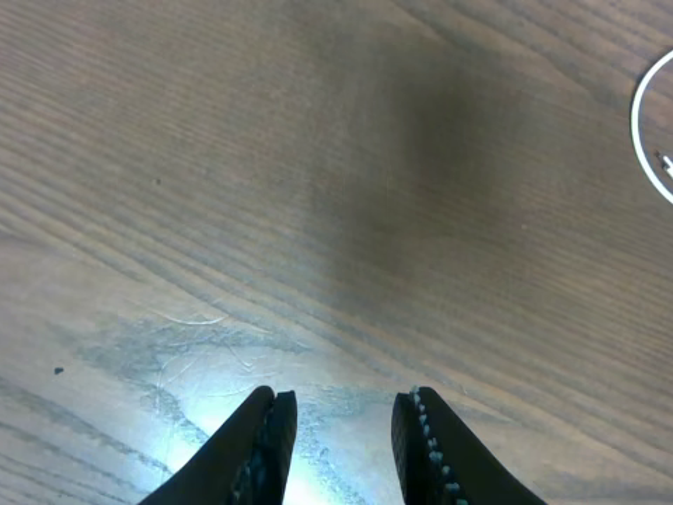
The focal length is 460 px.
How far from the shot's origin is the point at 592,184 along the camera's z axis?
9.56 inches

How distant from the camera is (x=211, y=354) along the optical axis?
0.226 metres

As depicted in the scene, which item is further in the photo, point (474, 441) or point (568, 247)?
point (568, 247)

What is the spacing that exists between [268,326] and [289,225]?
5.2 centimetres

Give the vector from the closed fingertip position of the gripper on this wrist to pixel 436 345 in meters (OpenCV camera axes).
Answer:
(0.050, 0.013, 0.135)

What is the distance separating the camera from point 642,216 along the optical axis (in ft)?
0.793

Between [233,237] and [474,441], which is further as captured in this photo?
[233,237]

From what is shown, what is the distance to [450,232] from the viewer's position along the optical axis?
0.779ft

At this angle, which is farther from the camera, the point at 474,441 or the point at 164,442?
the point at 164,442

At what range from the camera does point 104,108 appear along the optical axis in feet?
0.781

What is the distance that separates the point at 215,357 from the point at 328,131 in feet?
0.424

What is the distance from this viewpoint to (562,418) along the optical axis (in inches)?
8.99

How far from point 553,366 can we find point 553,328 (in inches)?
0.76

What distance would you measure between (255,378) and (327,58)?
0.563ft

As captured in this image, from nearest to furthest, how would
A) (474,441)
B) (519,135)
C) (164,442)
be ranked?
(474,441)
(164,442)
(519,135)

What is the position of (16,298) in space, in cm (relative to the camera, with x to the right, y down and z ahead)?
(-15.8, 2.2, 22.6)

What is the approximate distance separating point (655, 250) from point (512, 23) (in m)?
0.148

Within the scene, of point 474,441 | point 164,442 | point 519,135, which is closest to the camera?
point 474,441

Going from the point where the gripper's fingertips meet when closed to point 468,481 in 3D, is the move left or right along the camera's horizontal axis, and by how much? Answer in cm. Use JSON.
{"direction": "right", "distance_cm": 1.6}

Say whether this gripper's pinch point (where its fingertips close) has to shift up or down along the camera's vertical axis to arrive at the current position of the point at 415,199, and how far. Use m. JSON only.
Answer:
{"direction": "up", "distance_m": 0.062}

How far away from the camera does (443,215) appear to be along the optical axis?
9.37 inches

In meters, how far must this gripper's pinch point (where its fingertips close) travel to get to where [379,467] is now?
0.148

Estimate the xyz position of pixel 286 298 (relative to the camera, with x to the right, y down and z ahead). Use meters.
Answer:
(-0.025, 0.023, 0.230)

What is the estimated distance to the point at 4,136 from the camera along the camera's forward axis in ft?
0.770

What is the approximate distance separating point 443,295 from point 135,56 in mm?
205

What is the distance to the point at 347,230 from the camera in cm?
23.5

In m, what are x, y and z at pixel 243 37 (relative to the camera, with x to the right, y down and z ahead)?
(-0.050, -0.116, 0.245)
